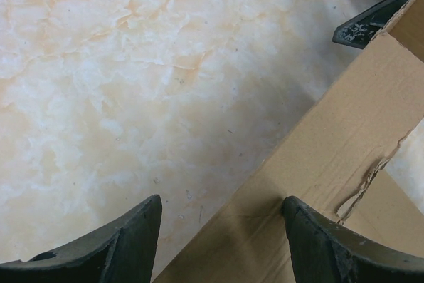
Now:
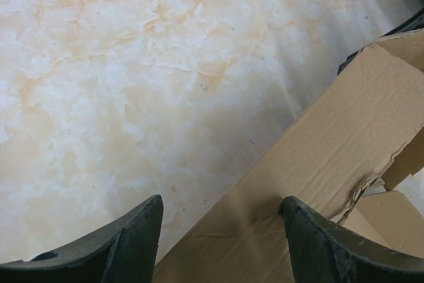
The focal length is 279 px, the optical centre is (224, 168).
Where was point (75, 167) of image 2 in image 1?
[55, 165]
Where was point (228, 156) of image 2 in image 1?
[208, 147]
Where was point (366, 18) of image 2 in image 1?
[334, 8]
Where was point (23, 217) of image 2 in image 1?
[2, 218]
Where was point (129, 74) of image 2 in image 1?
[104, 70]
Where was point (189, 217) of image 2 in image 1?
[172, 208]
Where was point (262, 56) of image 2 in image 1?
[236, 48]
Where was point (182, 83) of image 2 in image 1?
[158, 77]
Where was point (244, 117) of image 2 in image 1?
[221, 108]
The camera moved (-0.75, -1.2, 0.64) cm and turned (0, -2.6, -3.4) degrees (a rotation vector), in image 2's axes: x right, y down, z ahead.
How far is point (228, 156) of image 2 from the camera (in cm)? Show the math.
Same point in image 1: (208, 147)
Lens distortion: small
With the camera's turn undone = (208, 147) rotated by (0, 2.6, 3.4) degrees = (222, 146)
Parallax in y = 146 - 156 = -10 px
Pixels from centre = 146 - 168 = -22 px
Depth = (focal length * move down - pixels from centre * move ahead) / parallax = (279 * (-1.2) - (-22) * 0.64) / (-10) = (-334.8 - (-14.08)) / (-10) = -320.72 / (-10) = 32.1 cm
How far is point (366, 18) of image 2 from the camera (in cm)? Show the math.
Same point in image 1: (334, 8)
Lens distortion: small
With the camera's turn undone = (334, 8) rotated by (0, 2.6, 3.4) degrees = (358, 12)
Parallax in x = 358 - 366 = -8 px, too small to triangulate
Estimated depth ≈ 39.7 cm
